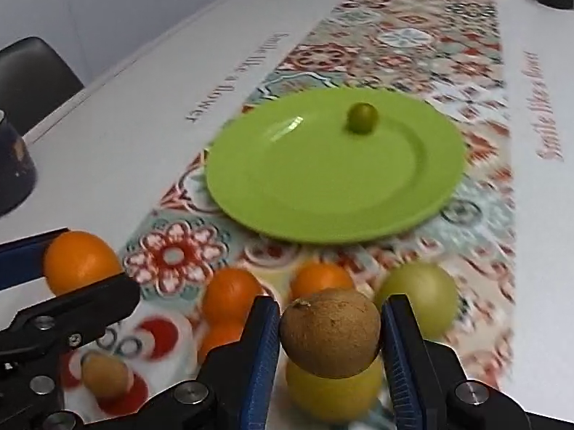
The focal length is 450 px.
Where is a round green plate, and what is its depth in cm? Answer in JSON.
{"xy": [288, 171], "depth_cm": 37.7}
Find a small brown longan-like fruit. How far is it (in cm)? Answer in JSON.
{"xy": [103, 375], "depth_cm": 21.6}
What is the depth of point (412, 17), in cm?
69.8
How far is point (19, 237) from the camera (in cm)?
34.4
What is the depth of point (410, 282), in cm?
23.2
